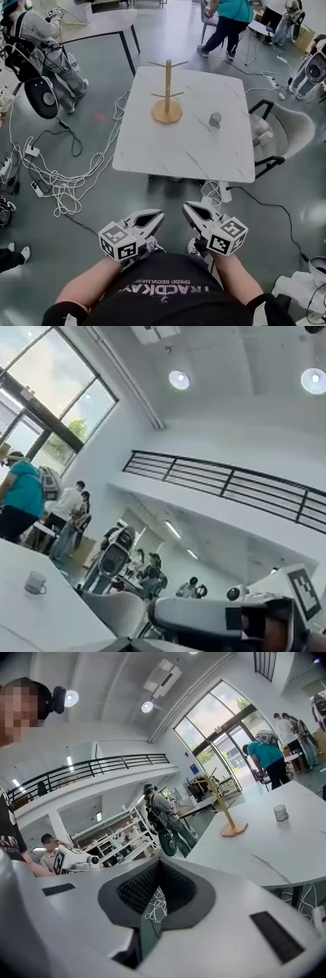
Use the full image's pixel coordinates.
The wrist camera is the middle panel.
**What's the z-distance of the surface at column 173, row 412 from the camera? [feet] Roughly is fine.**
The depth is 20 ft.

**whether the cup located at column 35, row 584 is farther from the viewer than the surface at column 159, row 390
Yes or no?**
no

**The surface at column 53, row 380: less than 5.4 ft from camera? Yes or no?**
no

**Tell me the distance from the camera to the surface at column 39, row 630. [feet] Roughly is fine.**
Roughly 1 ft.

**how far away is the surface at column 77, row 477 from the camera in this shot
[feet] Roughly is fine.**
I'd estimate 16 ft.

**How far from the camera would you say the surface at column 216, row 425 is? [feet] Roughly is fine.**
17 ft from the camera.

